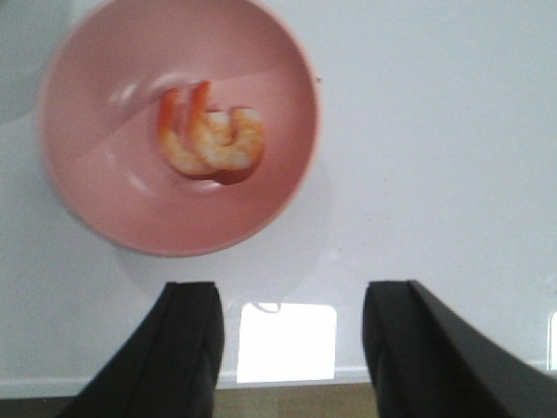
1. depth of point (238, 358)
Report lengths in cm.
Approx. 28.5 centimeters
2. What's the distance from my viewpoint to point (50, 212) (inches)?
Approx. 10.8 inches
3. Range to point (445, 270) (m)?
Approx. 0.307 meters
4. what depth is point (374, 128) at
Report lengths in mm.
Approx. 305 millimeters
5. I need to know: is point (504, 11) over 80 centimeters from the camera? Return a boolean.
False
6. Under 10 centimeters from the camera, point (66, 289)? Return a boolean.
False
